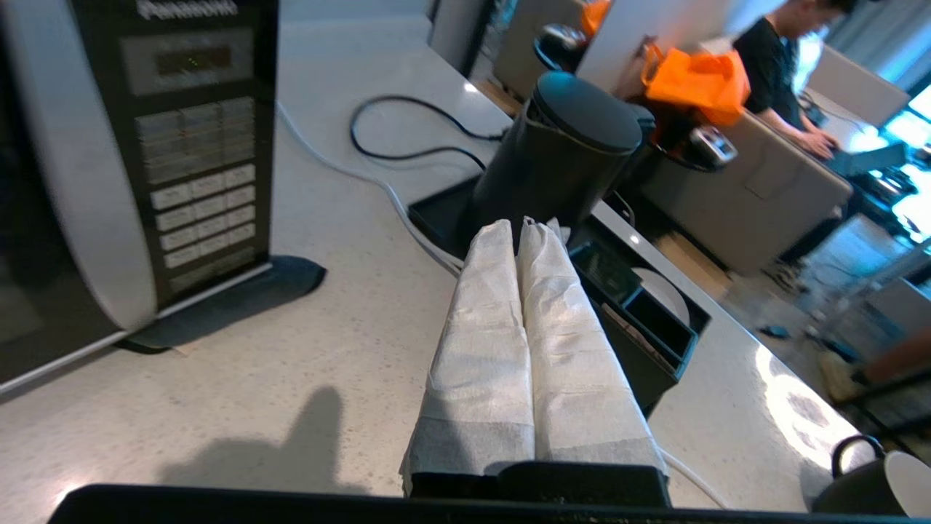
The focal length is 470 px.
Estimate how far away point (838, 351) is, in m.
1.921
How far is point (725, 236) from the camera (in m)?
1.848
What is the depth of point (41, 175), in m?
0.230
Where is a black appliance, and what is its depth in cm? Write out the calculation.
Location: (560, 153)
Opposite edges: (500, 144), (596, 201)
Apparent span = √((596 − 500)² + (201 − 144)²) = 112 px
Physical span ≈ 11.3 cm
Depth = focal length × physical span / apparent span = 470 × 11.3 / 112 = 47.4 cm
